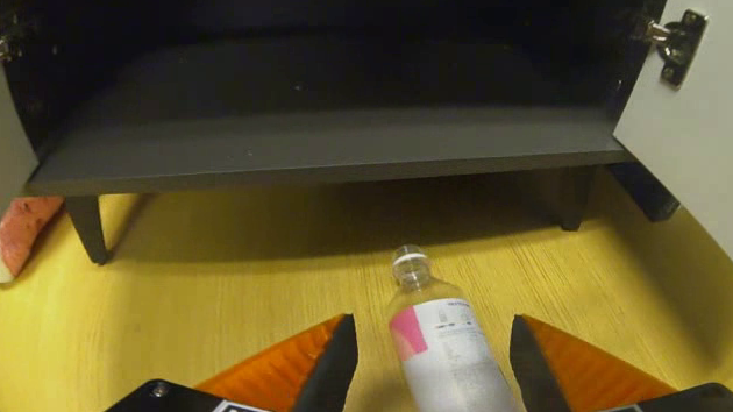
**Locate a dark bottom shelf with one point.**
<324, 148>

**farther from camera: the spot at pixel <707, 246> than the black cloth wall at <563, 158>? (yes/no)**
I can't find the black cloth wall in this picture.

